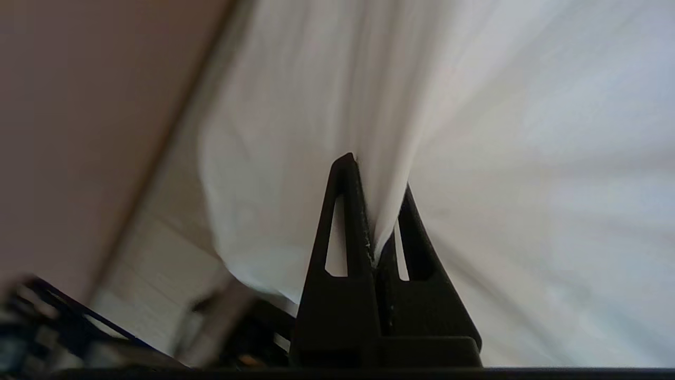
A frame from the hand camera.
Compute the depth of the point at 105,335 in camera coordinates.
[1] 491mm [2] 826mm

1

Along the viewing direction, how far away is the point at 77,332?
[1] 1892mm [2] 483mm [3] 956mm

2

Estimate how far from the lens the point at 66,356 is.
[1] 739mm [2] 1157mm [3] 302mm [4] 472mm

4

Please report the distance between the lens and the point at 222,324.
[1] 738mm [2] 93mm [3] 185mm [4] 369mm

1

